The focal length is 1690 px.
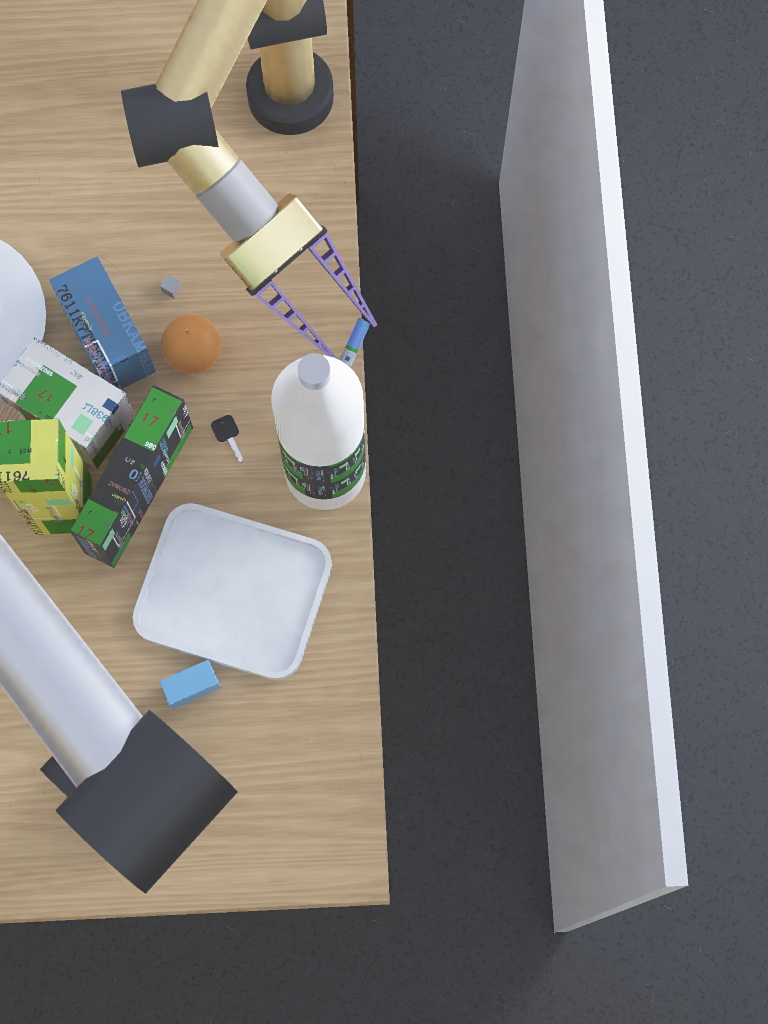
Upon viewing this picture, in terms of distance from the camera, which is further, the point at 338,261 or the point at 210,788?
the point at 338,261

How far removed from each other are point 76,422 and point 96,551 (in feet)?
0.45

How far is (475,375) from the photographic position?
107.52 inches

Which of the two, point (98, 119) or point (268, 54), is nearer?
point (268, 54)

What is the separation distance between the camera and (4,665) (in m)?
1.25

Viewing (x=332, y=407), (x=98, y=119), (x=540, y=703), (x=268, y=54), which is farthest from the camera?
(x=540, y=703)

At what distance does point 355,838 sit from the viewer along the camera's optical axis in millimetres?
1731

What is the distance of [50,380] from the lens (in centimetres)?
179.1

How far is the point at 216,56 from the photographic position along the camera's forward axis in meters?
1.63

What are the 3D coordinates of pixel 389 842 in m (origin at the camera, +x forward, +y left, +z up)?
(2.524, -0.008, -0.494)

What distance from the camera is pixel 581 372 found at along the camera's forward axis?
1.90 m

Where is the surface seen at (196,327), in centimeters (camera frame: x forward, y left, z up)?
(182.5, 20.3, 19.9)

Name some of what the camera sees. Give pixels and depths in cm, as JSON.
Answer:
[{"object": "battery", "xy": [354, 341], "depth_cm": 177.3}, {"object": "box", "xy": [102, 324], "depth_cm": 181.1}]

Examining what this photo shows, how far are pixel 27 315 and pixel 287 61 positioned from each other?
1.315 feet

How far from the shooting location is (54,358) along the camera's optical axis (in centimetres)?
179.8

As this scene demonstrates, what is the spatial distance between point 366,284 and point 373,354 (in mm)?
124

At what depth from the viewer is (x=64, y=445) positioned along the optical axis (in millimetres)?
1680

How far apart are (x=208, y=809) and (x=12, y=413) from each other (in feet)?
2.27
